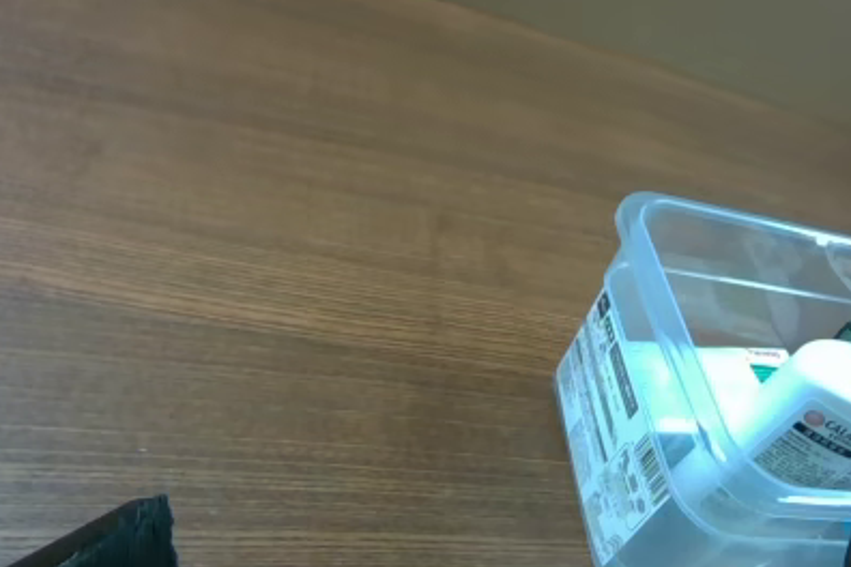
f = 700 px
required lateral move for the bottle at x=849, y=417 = Right
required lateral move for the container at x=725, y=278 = Right
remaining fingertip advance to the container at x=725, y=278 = 20.4 centimeters
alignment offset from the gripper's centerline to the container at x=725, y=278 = 9.0 centimeters right / 5.7 centimeters down
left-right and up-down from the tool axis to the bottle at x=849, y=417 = 10.9 centimeters right / 6.5 centimeters down
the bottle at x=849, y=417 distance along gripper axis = 11.4 centimeters
